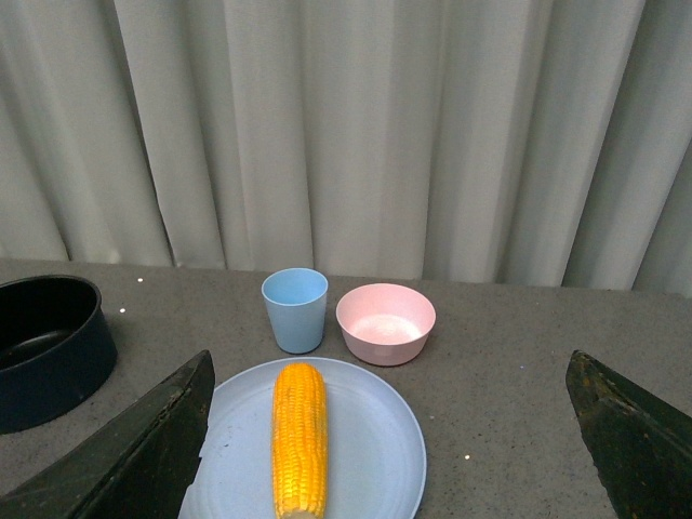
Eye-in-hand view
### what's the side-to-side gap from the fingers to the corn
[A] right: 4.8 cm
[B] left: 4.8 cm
[B] left: 4.8 cm

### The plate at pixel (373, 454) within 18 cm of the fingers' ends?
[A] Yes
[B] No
[B] No

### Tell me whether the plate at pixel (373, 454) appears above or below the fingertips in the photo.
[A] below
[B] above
[A] below

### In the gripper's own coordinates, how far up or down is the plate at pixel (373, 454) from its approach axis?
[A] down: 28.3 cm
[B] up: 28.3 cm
[A] down: 28.3 cm

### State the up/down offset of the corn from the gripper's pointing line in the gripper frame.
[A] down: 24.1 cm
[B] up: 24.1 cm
[A] down: 24.1 cm

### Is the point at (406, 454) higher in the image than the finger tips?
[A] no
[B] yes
[A] no

